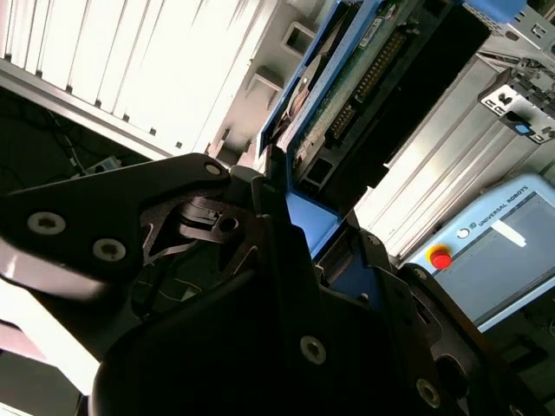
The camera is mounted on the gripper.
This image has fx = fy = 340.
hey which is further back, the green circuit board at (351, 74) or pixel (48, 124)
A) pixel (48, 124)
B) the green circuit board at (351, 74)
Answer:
A) pixel (48, 124)
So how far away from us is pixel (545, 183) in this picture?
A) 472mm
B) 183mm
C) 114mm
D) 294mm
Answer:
A) 472mm
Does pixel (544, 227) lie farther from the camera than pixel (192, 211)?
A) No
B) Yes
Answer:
B) Yes
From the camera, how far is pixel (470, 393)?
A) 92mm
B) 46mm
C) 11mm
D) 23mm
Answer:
A) 92mm
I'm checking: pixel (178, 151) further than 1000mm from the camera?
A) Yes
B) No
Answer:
B) No
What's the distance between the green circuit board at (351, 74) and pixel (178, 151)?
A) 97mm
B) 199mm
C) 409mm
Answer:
C) 409mm
